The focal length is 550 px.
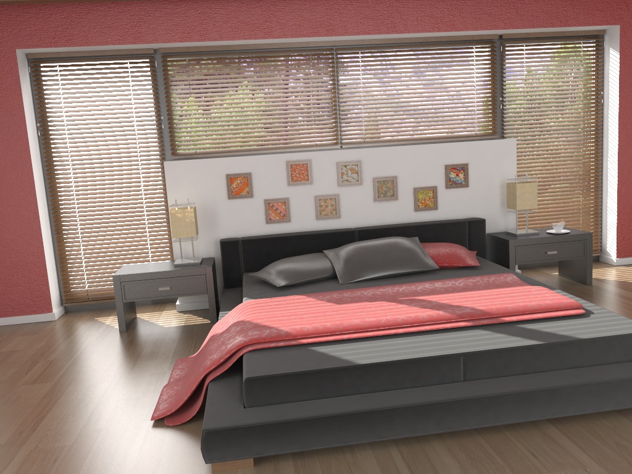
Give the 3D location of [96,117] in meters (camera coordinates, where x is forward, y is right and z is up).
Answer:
(4.41, -1.77, 0.96)

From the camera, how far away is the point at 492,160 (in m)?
4.60

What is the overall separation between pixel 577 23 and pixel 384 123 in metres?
1.82

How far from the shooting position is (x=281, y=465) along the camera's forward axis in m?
2.12

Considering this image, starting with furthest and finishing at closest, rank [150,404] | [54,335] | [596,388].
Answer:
[54,335] → [150,404] → [596,388]

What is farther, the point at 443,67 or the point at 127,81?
the point at 443,67

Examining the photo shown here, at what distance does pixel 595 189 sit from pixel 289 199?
9.56 ft

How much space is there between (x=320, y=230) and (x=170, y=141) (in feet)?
4.73

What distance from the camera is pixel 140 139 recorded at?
446cm

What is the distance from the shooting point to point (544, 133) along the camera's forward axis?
493 cm

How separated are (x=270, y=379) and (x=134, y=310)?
94.6 inches

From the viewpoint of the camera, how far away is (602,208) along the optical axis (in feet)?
16.8

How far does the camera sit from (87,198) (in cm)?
448

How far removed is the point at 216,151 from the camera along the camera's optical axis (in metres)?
4.56

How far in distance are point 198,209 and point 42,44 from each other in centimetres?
168

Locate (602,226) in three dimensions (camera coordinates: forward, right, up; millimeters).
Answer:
(5147, 2690, 102)

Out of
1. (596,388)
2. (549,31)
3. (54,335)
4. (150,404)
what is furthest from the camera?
(549,31)

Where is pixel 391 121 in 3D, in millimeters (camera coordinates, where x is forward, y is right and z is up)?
(4784, 661, 1011)

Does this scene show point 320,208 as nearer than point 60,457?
No

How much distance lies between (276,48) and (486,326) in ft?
9.81

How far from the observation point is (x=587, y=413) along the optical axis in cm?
235

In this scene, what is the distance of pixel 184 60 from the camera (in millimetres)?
4430
